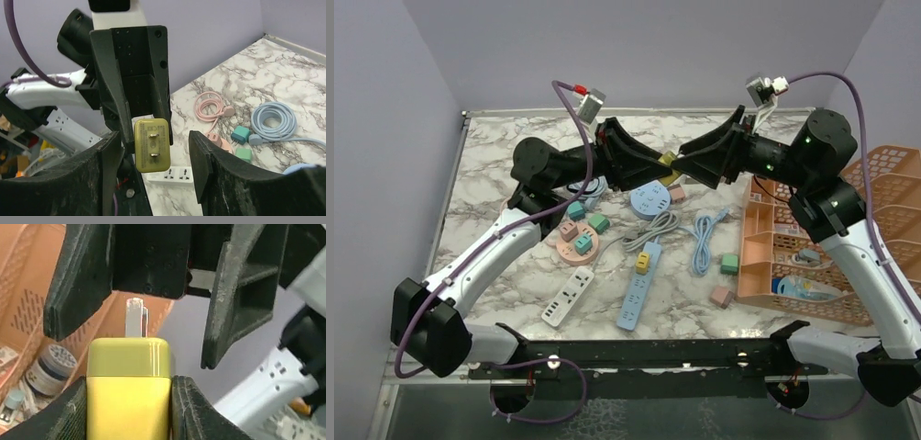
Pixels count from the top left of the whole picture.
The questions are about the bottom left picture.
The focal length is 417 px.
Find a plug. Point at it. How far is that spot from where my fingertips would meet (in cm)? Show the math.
Where the fingertips would meet: pixel (131, 385), depth ≈ 14.9 cm
Plug: pixel (128, 407), depth ≈ 11.0 cm
Forward = object depth - fingertip depth = 11.0 - 14.9 = -3.9 cm
Right of the fingertips ≈ 0.1 cm
Down from the fingertips ≈ 0.1 cm
Distance = √(forward² + right² + down²) = √((-3.9)² + 0.1² + 0.1²) = 3.9 cm
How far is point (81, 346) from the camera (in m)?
0.753
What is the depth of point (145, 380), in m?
0.132
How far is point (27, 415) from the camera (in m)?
0.673
